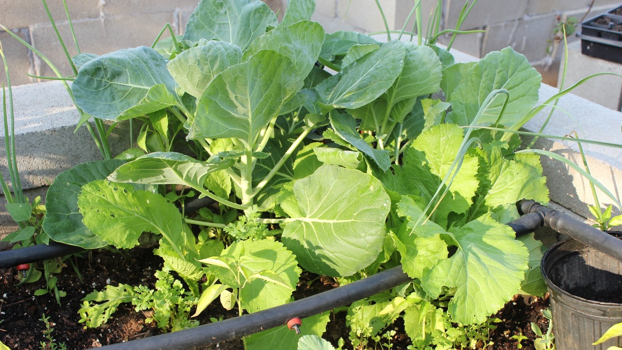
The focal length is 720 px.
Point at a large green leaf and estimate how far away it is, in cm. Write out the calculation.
Location: (166, 169)
Edge pixels: (108, 177), (230, 165)
Span in pixels = √((230 - 108)² + (177 - 165)²) = 123 px
True span ≈ 13.9 cm
Depth = focal length × true span / span in pixels = 720 × 13.9 / 123 = 81.4 cm
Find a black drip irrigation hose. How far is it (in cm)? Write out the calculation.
Location: (292, 310)
Edge pixels: (108, 347), (540, 226)
Span in pixels = √((540 - 108)² + (347 - 226)²) = 449 px
True span ≈ 48.1 cm
Depth = focal length × true span / span in pixels = 720 × 48.1 / 449 = 77.1 cm
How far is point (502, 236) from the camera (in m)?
0.825
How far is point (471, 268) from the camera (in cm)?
80.1
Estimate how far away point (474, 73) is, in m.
0.985
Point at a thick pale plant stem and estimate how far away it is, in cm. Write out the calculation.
Location: (282, 160)
Edge pixels: (253, 195), (311, 126)
Span in pixels = √((311 - 253)² + (195 - 126)²) = 90 px
True span ≈ 11.9 cm
Depth = focal length × true span / span in pixels = 720 × 11.9 / 90 = 95.2 cm
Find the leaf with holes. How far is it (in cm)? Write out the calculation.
Location: (338, 221)
Edge pixels: (317, 272), (356, 170)
Span in pixels = √((356 - 317)² + (272 - 170)²) = 109 px
True span ≈ 13.0 cm
Depth = focal length × true span / span in pixels = 720 × 13.0 / 109 = 85.9 cm
